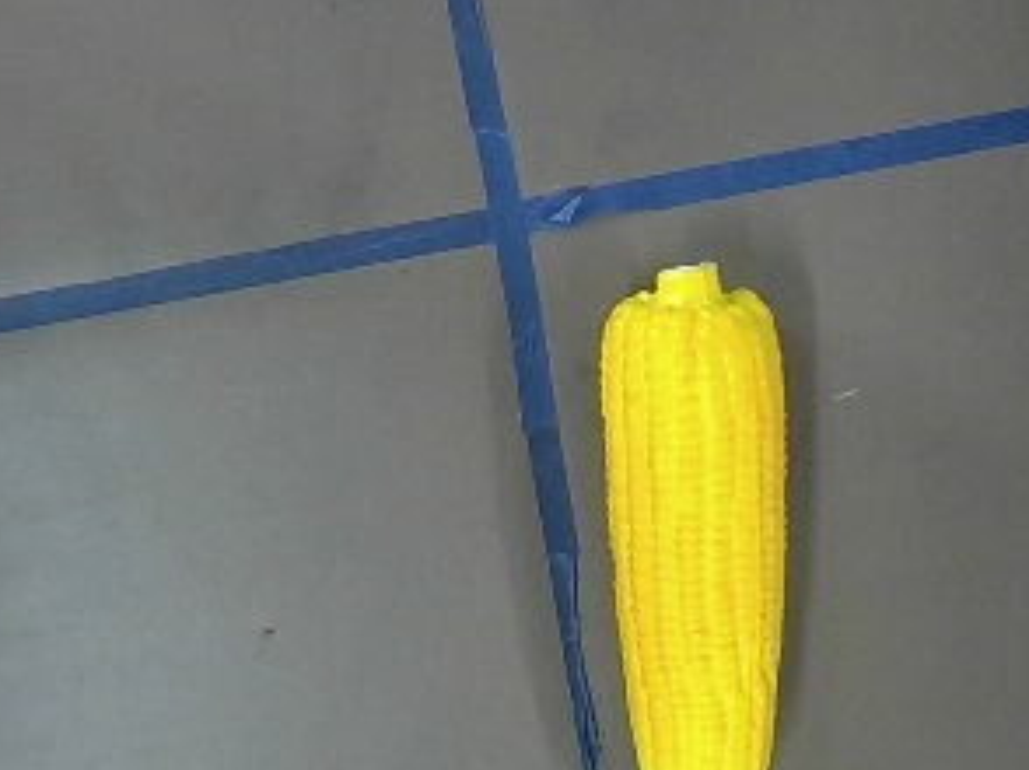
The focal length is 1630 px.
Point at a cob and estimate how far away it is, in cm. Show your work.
Pixel: (694, 362)
Edges: (617, 579), (782, 579)
Apparent size = 782 − 617 = 165 px
Real size ≈ 4.6 cm
Distance from the camera = focal length × real size / apparent size = 1630 × 4.6 / 165 = 45.4 cm
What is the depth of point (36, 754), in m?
0.503
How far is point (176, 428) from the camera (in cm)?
48.2
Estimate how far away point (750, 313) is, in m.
0.448
